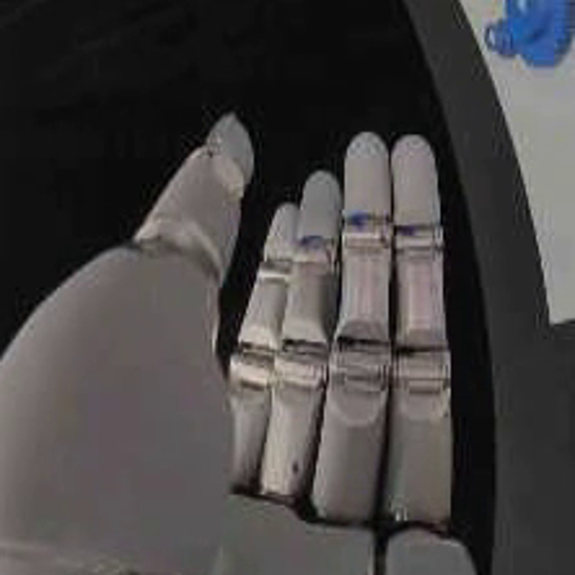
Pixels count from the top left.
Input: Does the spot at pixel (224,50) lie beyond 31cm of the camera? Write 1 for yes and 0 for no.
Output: 1
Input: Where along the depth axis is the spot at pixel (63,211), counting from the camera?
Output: 65.4cm
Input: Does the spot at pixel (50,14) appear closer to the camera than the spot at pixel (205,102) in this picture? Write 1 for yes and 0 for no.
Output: 0
